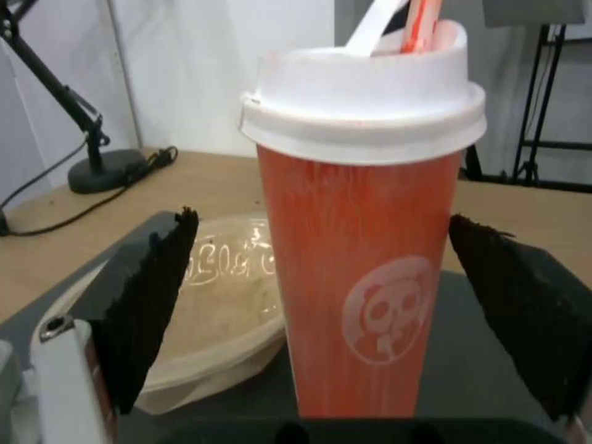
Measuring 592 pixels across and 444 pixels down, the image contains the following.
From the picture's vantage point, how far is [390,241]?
0.100 m

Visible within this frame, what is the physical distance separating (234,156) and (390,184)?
62.1 cm

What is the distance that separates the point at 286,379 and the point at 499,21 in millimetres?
1791

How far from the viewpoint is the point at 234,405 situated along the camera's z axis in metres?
0.237

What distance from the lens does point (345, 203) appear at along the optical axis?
9.5 centimetres

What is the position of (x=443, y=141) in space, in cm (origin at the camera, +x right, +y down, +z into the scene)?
(4.3, -1.8, 8.8)

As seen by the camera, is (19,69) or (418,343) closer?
(418,343)

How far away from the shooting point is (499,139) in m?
2.254

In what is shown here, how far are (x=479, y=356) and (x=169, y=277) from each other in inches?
10.35

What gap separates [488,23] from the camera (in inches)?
61.03

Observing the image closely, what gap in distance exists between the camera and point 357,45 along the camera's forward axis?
101mm

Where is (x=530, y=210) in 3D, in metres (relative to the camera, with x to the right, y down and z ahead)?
(0.338, -0.011, 0.430)

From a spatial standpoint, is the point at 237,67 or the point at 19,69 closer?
the point at 237,67

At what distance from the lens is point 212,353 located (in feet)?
0.582

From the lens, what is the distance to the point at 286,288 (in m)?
0.128

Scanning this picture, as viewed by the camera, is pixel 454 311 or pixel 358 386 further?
pixel 454 311

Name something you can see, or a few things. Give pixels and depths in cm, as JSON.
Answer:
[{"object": "cup", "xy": [361, 277], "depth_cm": 10.5}]

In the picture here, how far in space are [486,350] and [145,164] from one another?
24.83 inches
